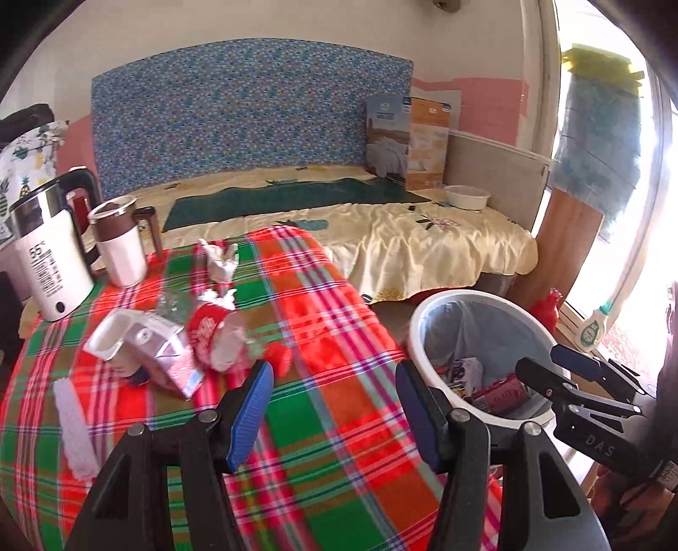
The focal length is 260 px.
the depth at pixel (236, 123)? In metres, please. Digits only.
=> 1.10
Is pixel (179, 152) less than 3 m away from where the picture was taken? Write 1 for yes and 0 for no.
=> 1
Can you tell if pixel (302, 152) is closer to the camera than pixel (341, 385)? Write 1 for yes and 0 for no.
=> 0
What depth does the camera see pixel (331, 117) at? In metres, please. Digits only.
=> 1.26
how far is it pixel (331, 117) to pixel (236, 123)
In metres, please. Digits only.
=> 0.55
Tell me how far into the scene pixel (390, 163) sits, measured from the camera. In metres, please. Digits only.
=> 1.26
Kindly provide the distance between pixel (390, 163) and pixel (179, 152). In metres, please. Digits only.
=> 1.17
